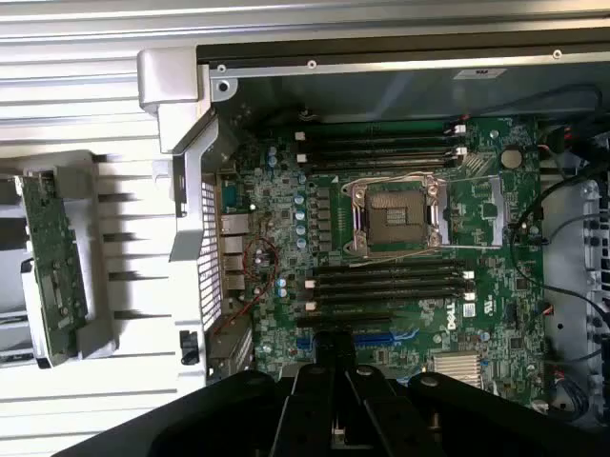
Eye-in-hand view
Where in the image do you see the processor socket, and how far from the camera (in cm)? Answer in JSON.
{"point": [396, 217], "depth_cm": 35.6}

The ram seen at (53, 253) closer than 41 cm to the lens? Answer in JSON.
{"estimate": true}

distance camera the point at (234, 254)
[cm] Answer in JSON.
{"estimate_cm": 34.0}

